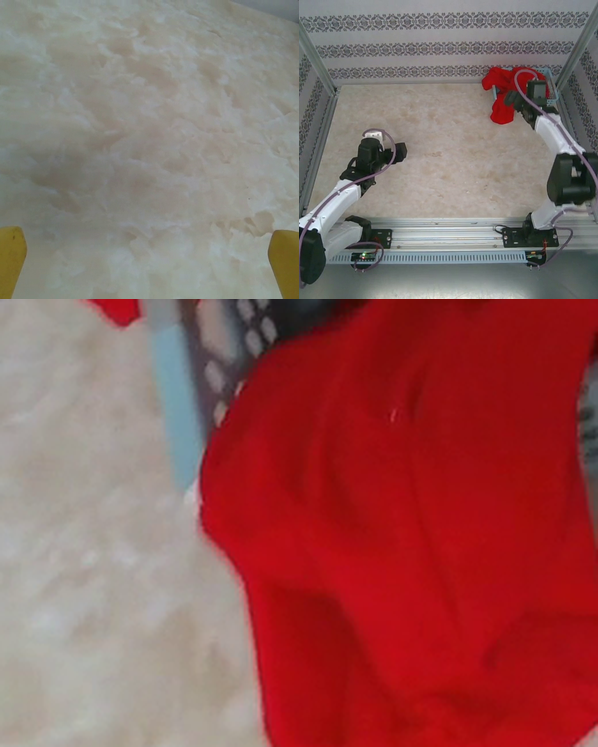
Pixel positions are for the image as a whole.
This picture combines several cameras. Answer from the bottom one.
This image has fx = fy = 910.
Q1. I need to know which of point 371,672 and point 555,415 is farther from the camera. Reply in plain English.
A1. Looks like point 371,672.

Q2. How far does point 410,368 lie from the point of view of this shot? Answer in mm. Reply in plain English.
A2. Looks like 222 mm.

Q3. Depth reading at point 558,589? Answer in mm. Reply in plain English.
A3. Maybe 231 mm.

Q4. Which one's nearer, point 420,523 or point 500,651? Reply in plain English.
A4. That would be point 420,523.

